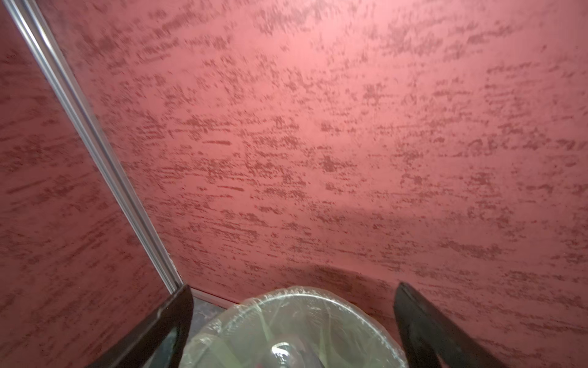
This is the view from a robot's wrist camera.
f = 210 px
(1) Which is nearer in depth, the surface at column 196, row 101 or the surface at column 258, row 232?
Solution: The surface at column 196, row 101.
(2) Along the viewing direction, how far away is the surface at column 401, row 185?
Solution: 27.4 centimeters.
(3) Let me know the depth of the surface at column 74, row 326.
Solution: 48.6 centimeters.
